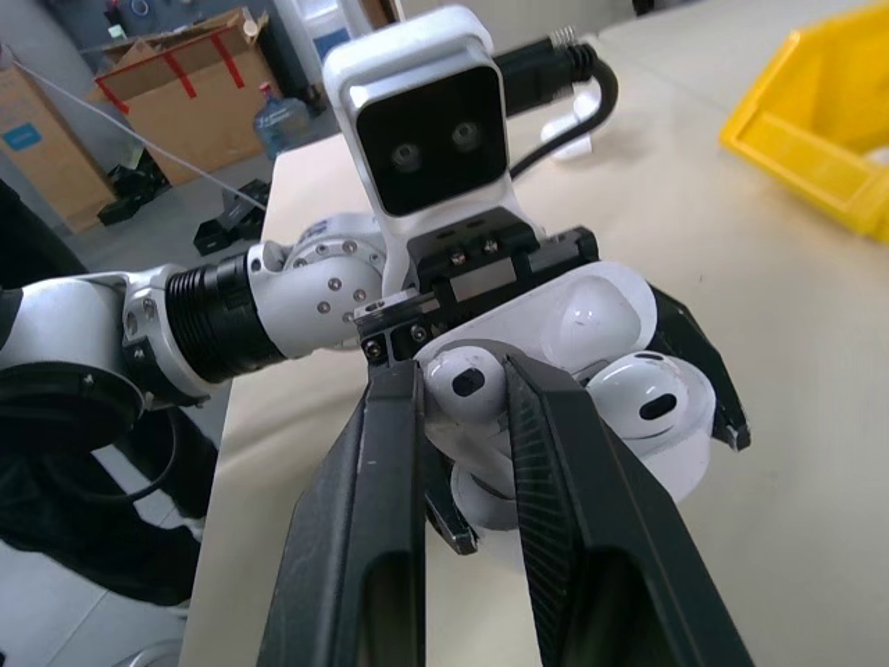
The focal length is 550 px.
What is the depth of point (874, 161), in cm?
26.2
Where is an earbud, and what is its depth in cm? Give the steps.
Location: (641, 392)
Endpoints: (619, 358), (664, 432)
Size in the image = √((664 − 619)² + (432 − 358)²) = 87 px
Physical size ≈ 1.7 cm
Distance = focal length × physical size / size in the image = 550 × 1.7 / 87 = 10.7 cm
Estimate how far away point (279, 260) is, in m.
0.25
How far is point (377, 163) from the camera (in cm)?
15.0
